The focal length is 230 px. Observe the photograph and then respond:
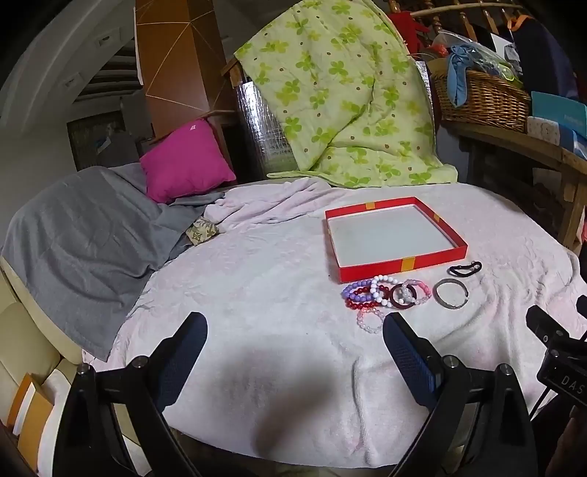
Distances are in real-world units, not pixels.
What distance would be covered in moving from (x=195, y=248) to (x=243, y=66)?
0.958 meters

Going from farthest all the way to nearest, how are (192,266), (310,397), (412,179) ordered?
1. (412,179)
2. (192,266)
3. (310,397)

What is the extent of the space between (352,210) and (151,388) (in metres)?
0.587

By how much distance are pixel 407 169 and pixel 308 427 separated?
0.953m

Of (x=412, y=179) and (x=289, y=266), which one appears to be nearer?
(x=289, y=266)

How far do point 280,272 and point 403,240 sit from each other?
27.0cm

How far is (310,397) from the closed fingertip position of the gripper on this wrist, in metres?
0.178

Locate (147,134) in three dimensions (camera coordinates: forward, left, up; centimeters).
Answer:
(317.5, 275.2, 221.2)

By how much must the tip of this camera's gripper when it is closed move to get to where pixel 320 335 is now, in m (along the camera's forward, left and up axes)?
(0.178, -0.039, -0.085)

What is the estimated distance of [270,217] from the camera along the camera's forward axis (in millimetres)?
733

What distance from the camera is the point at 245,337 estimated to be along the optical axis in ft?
1.095

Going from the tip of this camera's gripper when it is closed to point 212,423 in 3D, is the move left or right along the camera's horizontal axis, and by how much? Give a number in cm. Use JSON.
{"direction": "left", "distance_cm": 10.6}

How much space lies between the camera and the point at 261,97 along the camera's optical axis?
3.146 feet

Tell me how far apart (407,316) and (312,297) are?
6.28 inches

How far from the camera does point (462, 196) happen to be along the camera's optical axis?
58.1cm

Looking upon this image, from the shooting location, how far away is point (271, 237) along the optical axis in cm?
59.9

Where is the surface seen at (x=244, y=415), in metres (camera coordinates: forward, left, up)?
(0.227, 0.062, -0.208)

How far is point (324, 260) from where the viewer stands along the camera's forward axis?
0.461 metres

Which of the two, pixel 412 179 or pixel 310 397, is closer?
pixel 310 397

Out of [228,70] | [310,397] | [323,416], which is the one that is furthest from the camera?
[228,70]

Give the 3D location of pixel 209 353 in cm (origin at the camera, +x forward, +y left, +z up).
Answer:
(31.9, 13.4, -16.3)

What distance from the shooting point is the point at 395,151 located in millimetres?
845

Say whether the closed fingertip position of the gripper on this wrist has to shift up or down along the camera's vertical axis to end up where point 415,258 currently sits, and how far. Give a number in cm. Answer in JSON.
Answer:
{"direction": "up", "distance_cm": 2.4}

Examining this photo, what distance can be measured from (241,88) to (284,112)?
302 millimetres

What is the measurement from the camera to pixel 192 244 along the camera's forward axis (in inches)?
28.02

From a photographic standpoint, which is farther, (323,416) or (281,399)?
(281,399)

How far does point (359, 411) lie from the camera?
20.3 centimetres
